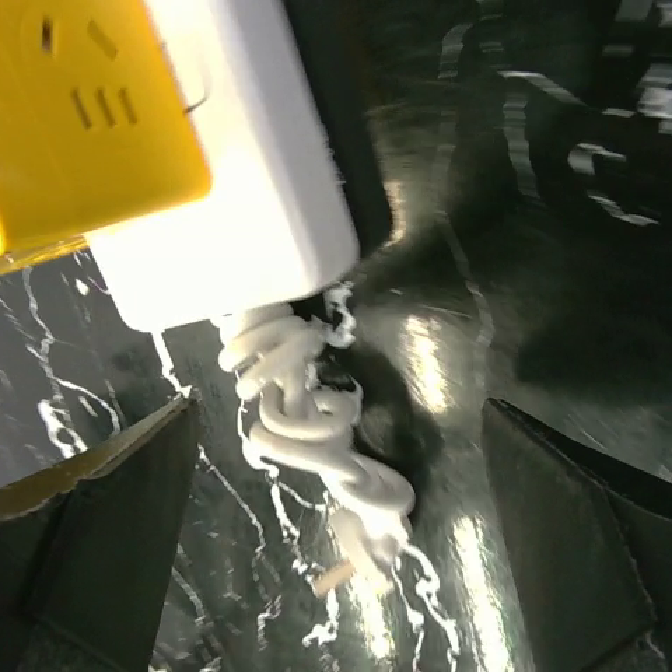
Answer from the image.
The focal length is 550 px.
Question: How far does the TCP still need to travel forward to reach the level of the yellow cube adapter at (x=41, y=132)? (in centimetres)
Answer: 1.0 centimetres

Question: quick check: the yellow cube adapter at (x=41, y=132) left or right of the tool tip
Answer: left

